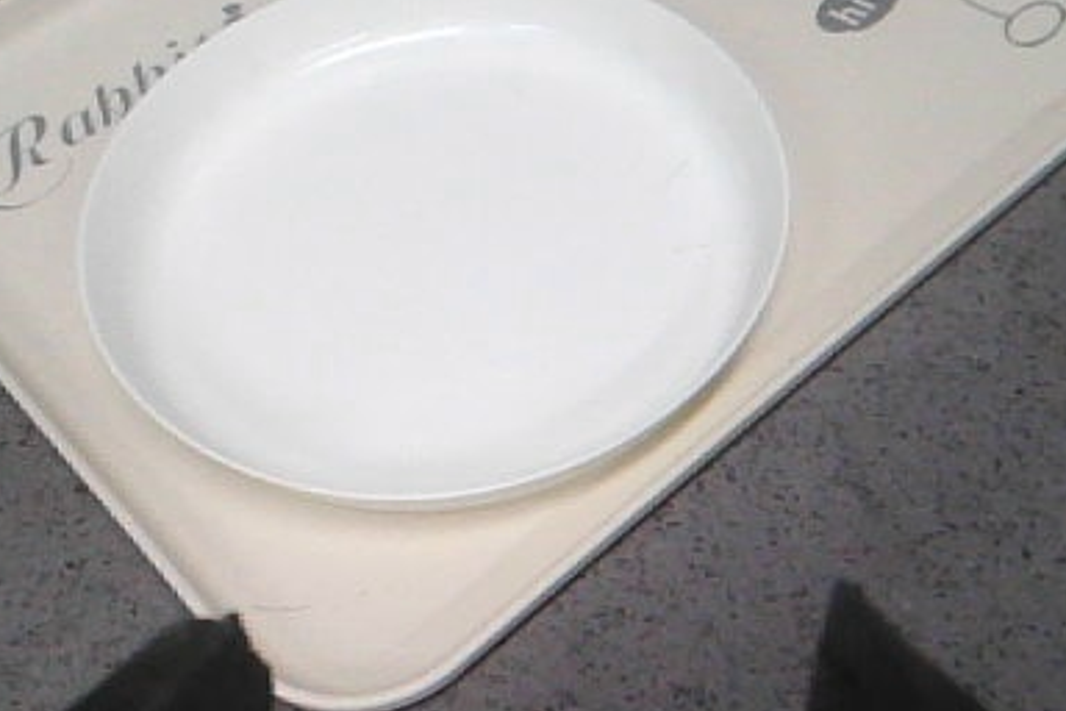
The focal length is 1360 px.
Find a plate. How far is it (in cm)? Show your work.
Location: (442, 223)
Edge pixels: (81, 234), (784, 234)
Size in pixels = 784 - 81 = 703 px
Physical size ~ 18.1 cm
Distance = focal length * physical size / size in pixels = 1360 * 18.1 / 703 = 35.0 cm
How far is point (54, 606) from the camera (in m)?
0.318
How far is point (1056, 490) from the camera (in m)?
0.316
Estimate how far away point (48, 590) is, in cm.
32.0
